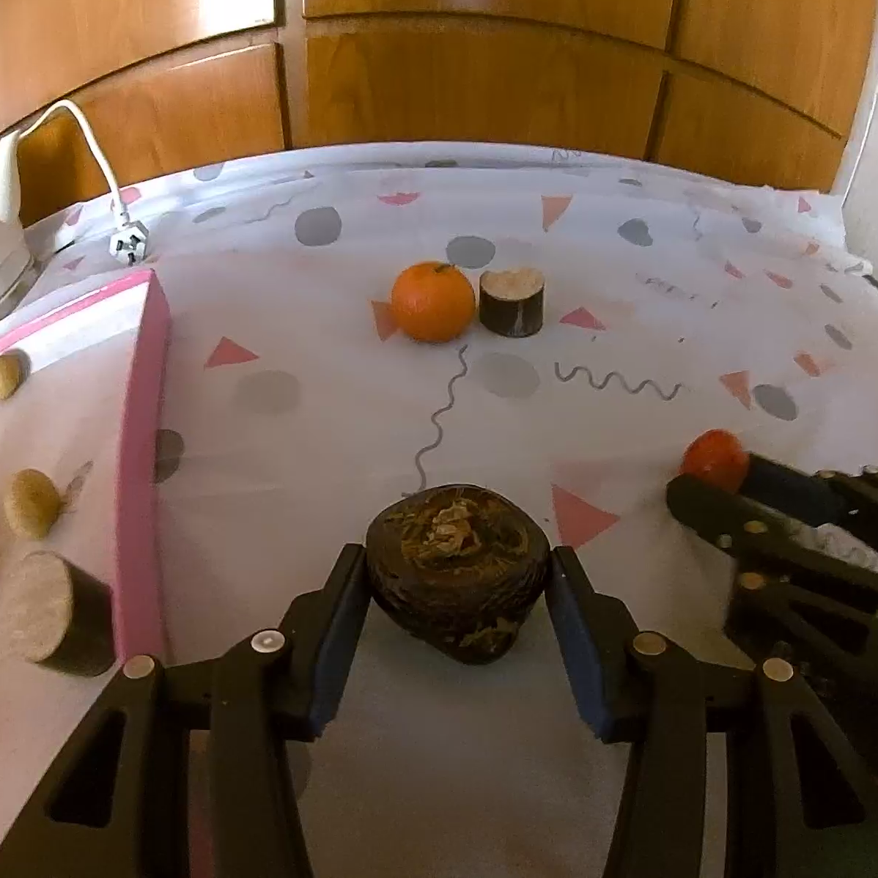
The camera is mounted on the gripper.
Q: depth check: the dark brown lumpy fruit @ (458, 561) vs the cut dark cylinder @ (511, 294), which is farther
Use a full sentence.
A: Between the cut dark cylinder @ (511, 294) and the dark brown lumpy fruit @ (458, 561), the one that lies farther from the camera is the cut dark cylinder.
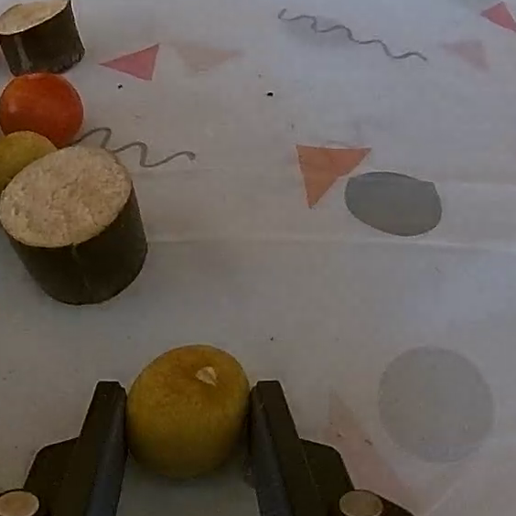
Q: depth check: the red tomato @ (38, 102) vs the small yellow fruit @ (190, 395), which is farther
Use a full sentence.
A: Between the small yellow fruit @ (190, 395) and the red tomato @ (38, 102), the one that lies farther from the camera is the red tomato.
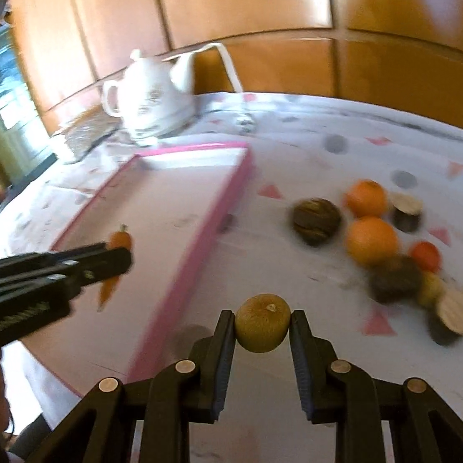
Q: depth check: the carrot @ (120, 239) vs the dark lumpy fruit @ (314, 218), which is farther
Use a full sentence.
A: Between the dark lumpy fruit @ (314, 218) and the carrot @ (120, 239), the one that lies farther from the camera is the dark lumpy fruit.
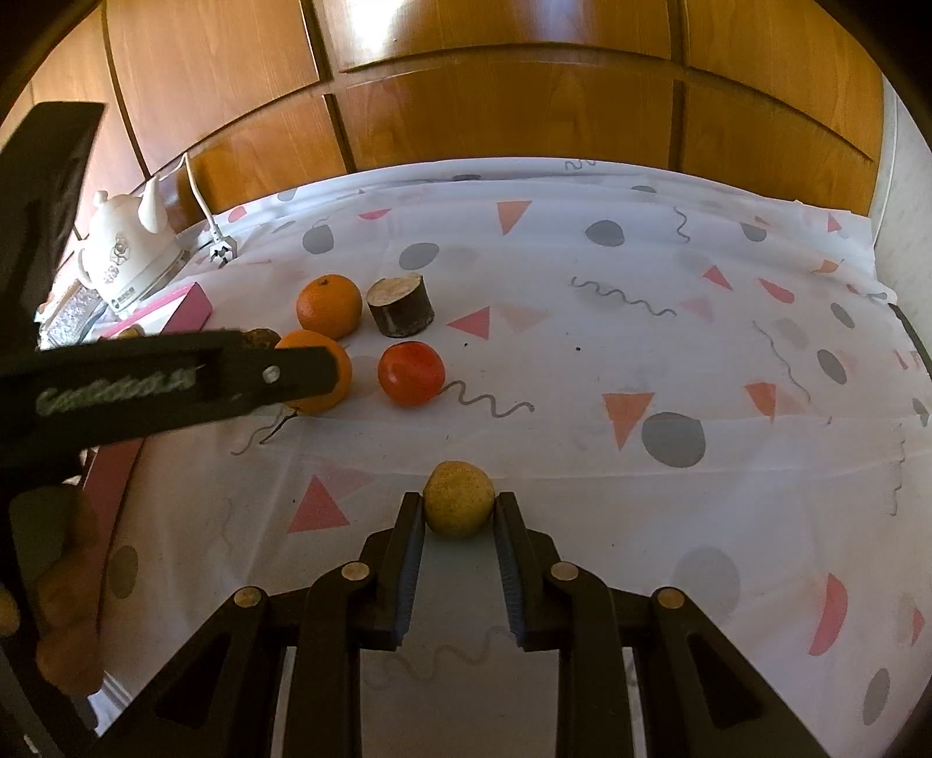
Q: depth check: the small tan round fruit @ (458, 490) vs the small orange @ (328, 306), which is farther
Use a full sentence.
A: Between the small orange @ (328, 306) and the small tan round fruit @ (458, 490), the one that lies farther from the camera is the small orange.
